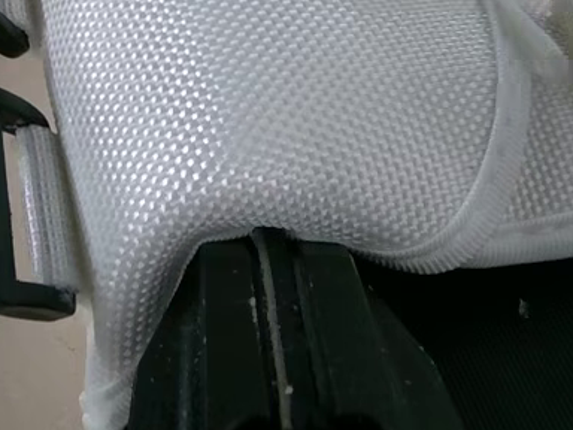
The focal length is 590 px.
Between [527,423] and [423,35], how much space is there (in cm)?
6.0

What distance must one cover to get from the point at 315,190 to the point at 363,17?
0.034m

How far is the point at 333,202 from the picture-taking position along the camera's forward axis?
7.5cm

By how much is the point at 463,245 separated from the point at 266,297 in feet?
0.118

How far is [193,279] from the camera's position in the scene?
68 mm

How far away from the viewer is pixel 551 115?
0.337ft

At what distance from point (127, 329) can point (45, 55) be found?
50 millimetres

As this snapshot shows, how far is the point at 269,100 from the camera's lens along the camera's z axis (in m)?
0.076

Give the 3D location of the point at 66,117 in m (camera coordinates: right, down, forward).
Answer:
(-0.032, -0.014, 0.082)

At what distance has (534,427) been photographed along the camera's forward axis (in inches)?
3.38

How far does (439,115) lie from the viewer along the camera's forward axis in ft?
0.290

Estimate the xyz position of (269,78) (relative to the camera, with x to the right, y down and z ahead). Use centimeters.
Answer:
(-0.2, -1.8, 7.8)

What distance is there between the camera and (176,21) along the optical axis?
80 mm

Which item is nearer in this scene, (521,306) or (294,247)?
(294,247)

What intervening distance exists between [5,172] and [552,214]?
0.269 feet

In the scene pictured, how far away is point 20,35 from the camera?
0.090 meters

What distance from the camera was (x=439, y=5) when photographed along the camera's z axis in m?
0.103

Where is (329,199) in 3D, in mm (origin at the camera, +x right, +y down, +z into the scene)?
(5, -2, 75)

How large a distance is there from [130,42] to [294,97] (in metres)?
0.025

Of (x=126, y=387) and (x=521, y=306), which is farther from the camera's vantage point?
(x=521, y=306)
